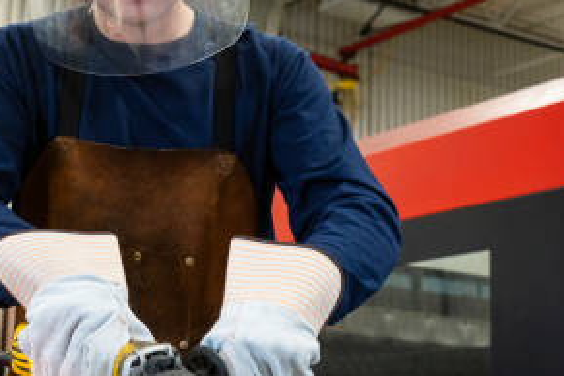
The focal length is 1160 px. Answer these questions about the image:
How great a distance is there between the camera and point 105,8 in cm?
165

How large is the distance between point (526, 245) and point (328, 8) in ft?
24.3

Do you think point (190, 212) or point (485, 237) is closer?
point (190, 212)

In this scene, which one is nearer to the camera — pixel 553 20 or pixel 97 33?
pixel 97 33

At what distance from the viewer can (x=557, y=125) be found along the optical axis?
3.39 metres

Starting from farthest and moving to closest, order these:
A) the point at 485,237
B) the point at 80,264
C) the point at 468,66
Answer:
the point at 468,66 → the point at 485,237 → the point at 80,264

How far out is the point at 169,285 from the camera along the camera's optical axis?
1.63 m

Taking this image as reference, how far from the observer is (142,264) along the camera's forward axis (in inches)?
64.4

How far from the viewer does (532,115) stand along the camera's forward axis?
350 centimetres

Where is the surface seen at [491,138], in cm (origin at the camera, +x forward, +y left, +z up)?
(365, -65, 15)

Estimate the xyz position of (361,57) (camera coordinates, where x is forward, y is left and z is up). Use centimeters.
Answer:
(1119, -76, 126)

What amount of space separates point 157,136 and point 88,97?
0.38 ft

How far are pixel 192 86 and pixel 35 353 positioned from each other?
1.75 feet

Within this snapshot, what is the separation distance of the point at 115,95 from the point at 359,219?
403mm

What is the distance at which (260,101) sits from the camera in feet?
5.62

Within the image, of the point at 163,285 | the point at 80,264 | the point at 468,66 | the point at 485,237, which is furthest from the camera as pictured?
the point at 468,66

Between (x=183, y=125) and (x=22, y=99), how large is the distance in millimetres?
236

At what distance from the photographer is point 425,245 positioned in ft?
12.5

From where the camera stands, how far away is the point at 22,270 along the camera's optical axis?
1380 millimetres

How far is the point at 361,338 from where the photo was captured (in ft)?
13.5

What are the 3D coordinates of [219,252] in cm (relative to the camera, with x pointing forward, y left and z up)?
(167, 9, -9)

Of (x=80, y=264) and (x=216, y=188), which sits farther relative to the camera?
(x=216, y=188)

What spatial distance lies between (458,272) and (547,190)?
463 millimetres
